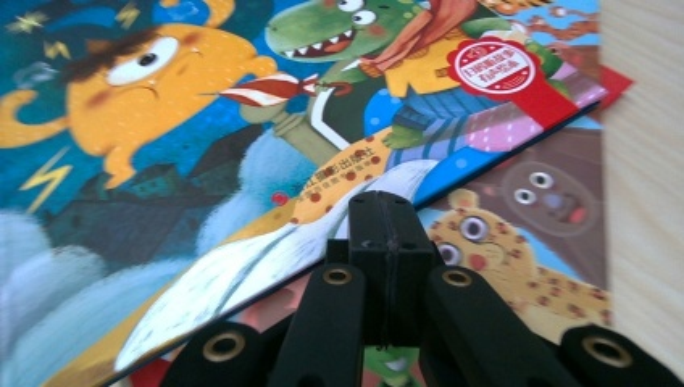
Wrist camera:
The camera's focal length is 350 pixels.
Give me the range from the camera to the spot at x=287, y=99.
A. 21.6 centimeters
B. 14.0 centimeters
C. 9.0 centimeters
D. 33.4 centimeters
B. 14.0 centimeters
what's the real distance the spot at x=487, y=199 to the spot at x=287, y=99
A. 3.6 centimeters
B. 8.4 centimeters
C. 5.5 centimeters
B. 8.4 centimeters
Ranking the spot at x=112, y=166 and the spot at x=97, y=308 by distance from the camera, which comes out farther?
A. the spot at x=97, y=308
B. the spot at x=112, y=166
B. the spot at x=112, y=166
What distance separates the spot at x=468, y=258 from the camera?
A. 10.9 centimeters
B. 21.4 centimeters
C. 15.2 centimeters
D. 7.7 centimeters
A. 10.9 centimeters
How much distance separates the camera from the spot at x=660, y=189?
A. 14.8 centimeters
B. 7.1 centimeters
A. 14.8 centimeters
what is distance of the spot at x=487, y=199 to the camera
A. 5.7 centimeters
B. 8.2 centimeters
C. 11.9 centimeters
C. 11.9 centimeters
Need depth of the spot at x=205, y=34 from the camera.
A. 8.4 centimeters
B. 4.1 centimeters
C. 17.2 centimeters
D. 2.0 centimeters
C. 17.2 centimeters
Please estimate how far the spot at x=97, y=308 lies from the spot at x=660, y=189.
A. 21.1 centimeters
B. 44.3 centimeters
A. 21.1 centimeters
